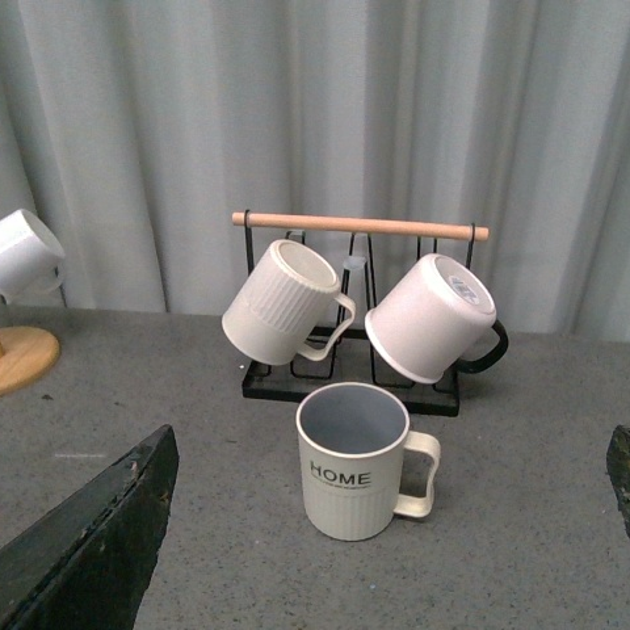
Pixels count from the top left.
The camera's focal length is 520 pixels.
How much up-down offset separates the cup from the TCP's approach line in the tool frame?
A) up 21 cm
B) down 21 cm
B
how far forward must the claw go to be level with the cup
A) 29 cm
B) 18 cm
B
